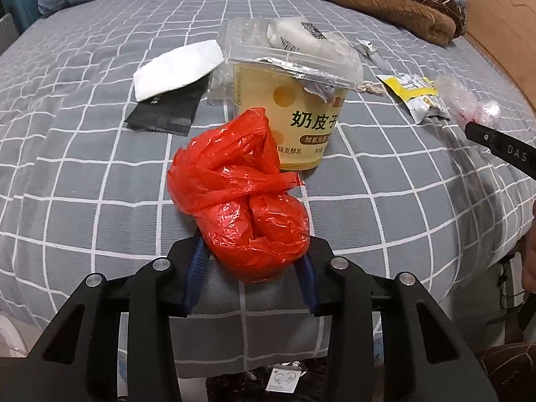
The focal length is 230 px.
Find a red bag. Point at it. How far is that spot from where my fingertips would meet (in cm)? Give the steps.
Where the fingertips would meet: at (249, 226), depth ≈ 13.1 cm
Red bag: at (227, 179), depth ≈ 8.7 cm
Forward = object depth − fingertip depth = 8.7 − 13.1 = -4.4 cm
Right of the fingertips ≈ -0.8 cm
Down from the fingertips ≈ -3.0 cm
Straight-line distance = √(forward² + right² + down²) = √((-4.4)² + (-0.8)² + (-3.0)²) = 5.4 cm
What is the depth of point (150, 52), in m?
0.255
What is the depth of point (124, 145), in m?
0.173
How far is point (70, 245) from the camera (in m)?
0.119
